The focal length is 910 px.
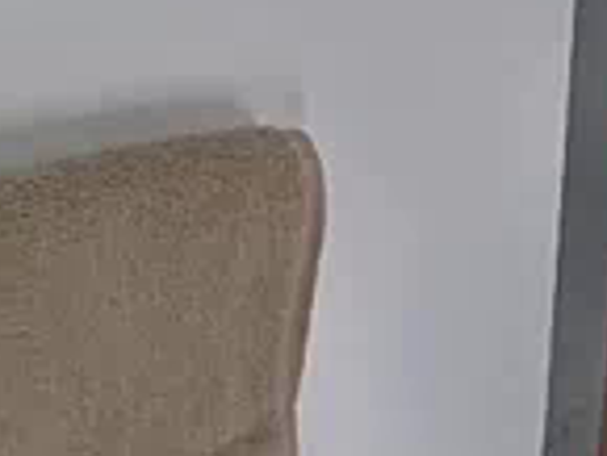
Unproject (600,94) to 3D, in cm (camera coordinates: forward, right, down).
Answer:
(210.7, 65.6, -30.5)

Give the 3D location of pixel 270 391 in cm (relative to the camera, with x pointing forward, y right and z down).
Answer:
(38.1, -1.5, 6.6)

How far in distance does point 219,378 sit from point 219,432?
0.98 inches

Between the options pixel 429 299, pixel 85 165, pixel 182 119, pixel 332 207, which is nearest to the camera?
pixel 85 165

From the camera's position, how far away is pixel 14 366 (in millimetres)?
291

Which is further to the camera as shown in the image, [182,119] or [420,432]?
[420,432]

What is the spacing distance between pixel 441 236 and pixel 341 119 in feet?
0.327

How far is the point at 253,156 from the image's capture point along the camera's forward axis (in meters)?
0.330

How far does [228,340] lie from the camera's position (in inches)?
13.94

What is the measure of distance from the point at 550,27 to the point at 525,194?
3.47 inches

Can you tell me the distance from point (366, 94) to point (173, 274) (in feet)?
0.418

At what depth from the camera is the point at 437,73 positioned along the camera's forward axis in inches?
16.72

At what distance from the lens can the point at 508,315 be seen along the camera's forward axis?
20.44 inches

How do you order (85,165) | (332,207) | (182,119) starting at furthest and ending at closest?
(332,207) > (182,119) > (85,165)

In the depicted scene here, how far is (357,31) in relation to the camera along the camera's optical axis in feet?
1.258

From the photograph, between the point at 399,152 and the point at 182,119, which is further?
the point at 399,152

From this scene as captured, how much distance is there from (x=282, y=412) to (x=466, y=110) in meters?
0.169

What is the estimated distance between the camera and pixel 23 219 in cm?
27.8

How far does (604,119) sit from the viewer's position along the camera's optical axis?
84.71 inches

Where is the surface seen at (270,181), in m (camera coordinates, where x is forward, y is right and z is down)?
(0.336, -0.013, -0.017)

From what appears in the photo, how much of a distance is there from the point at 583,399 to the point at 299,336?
2205 millimetres

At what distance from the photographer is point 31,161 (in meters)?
0.299

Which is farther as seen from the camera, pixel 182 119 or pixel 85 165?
pixel 182 119
